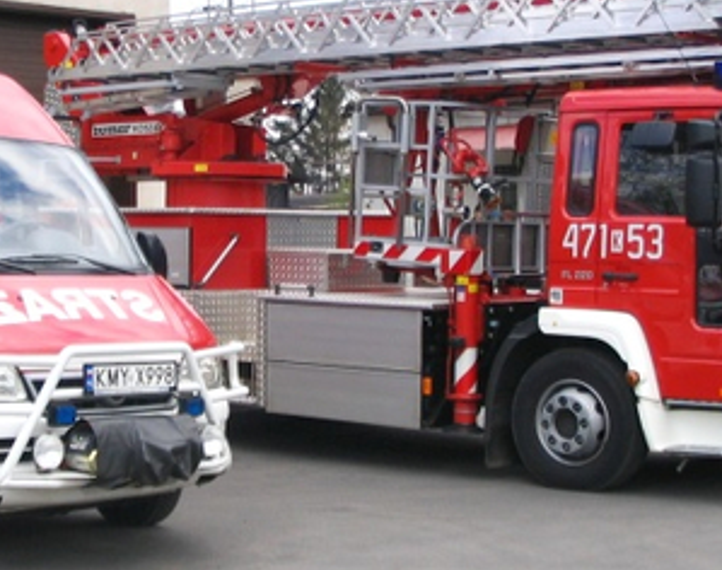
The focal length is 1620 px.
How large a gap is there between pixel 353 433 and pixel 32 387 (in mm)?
6562

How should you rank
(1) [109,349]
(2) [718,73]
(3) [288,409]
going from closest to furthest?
(1) [109,349] < (2) [718,73] < (3) [288,409]

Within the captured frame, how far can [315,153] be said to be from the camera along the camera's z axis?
51923mm

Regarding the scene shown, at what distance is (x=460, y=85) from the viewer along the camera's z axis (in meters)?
11.7

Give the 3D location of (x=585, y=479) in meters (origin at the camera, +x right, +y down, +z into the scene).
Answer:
(1.43, 1.24, 10.51)

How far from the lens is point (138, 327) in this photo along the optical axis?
7.85m

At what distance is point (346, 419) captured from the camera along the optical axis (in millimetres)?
11650

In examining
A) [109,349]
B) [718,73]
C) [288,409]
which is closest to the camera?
[109,349]

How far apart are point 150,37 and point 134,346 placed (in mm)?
6590

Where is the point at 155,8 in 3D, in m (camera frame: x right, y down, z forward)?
(-2.82, -3.81, 22.10)

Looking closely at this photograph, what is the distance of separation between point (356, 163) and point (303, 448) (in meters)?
2.37

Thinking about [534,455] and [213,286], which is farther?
[213,286]

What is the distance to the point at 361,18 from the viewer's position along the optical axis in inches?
474

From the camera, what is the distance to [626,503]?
10.2 metres

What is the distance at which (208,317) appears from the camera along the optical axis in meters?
12.4

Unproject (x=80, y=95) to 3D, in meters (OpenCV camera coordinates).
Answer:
(-2.54, -1.73, 14.57)

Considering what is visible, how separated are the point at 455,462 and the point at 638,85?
304 cm

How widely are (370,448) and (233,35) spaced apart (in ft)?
11.4

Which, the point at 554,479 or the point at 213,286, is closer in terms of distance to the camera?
the point at 554,479

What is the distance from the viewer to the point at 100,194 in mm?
8882

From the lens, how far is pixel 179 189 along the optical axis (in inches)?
520

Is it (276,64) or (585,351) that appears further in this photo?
(276,64)

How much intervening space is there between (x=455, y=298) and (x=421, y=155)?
1.23 meters
